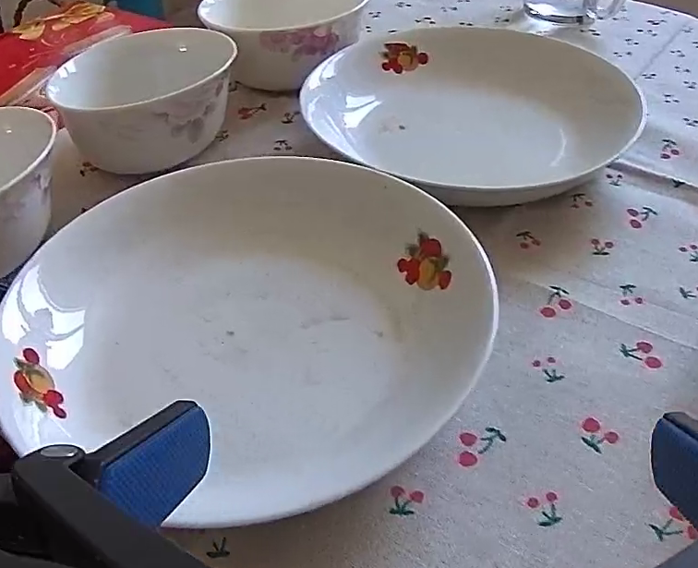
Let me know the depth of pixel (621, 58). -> 44.6 cm
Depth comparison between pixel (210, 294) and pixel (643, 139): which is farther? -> pixel (643, 139)
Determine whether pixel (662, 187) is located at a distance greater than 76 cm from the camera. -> no
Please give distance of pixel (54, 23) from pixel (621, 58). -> 57.2 cm
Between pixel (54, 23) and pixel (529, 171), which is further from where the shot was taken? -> pixel (54, 23)
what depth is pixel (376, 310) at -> 26.3 cm
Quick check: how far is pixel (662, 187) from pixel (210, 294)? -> 22.7 cm
